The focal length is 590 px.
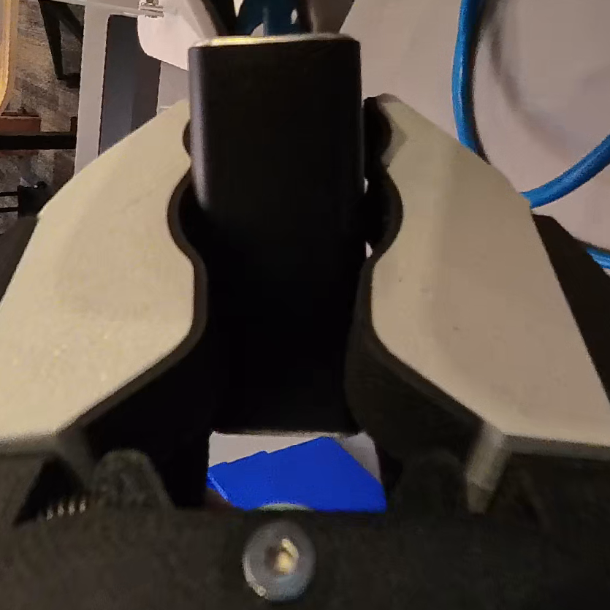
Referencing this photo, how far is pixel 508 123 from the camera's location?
26.6 centimetres

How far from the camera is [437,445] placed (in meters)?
0.073

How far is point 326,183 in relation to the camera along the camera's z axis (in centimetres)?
9.1

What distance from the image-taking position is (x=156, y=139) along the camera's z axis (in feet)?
0.343

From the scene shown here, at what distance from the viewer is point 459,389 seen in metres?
0.072
